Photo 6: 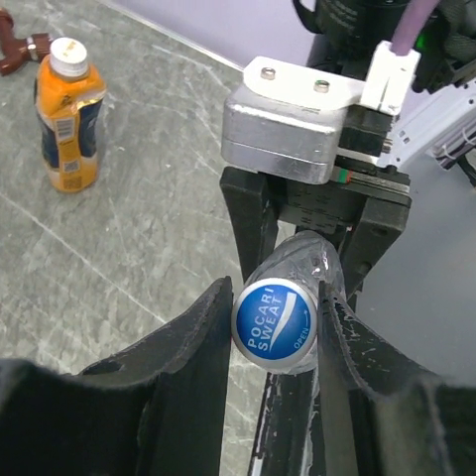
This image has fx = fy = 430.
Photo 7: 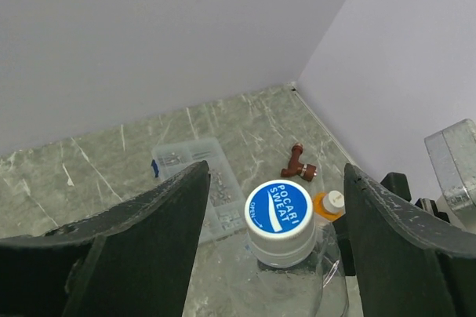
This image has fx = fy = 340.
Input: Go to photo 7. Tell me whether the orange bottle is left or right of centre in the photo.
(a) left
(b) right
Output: b
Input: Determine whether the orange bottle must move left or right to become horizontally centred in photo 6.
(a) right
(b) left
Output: a
